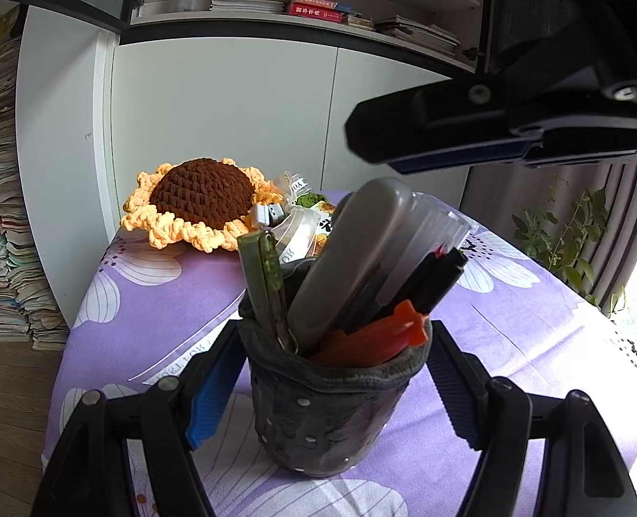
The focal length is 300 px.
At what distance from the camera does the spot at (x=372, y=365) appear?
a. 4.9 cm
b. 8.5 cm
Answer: b. 8.5 cm
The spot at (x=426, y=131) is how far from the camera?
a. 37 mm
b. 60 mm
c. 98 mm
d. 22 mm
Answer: b. 60 mm
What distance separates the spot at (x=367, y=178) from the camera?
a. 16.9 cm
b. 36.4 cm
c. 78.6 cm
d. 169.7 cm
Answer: c. 78.6 cm
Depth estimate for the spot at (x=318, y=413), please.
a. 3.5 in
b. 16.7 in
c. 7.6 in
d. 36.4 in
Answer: a. 3.5 in
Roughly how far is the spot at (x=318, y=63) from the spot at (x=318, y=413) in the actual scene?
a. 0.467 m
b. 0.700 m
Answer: b. 0.700 m
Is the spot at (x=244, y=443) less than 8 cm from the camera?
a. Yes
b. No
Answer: b. No
